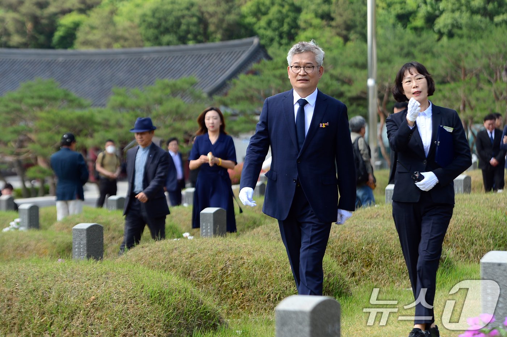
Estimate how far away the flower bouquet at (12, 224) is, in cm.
2060.9
